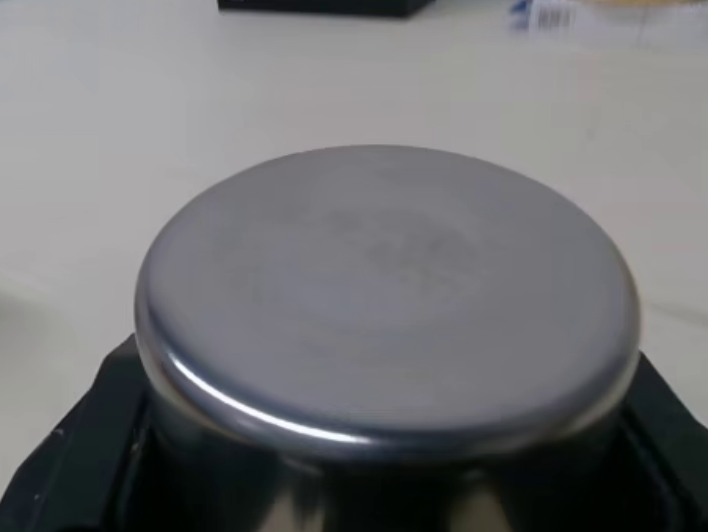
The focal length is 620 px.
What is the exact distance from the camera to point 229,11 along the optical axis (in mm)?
622

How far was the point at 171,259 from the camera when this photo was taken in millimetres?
63

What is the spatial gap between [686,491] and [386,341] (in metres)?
0.033

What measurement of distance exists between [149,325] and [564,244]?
0.147ft

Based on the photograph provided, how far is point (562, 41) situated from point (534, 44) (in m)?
0.024

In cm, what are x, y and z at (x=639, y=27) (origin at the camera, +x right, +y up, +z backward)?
(20.8, 17.5, -47.8)

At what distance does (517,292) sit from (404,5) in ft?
1.786

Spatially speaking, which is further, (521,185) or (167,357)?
(521,185)

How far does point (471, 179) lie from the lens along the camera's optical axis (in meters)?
0.077

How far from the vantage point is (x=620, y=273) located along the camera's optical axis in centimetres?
6.8

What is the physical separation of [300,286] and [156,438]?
0.073 feet

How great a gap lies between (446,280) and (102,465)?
3.9cm

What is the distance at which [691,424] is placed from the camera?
0.069 m

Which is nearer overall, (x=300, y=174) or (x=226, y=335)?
(x=226, y=335)

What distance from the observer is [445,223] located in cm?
7.0

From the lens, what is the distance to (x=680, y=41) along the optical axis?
18.57 inches

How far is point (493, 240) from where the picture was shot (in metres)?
0.069

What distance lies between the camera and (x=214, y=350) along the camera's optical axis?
0.055 meters

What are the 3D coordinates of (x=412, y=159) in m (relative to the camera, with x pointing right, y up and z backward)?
(0.007, 0.014, -0.080)

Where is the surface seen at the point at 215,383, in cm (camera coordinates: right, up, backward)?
(-1.2, -1.0, -5.3)
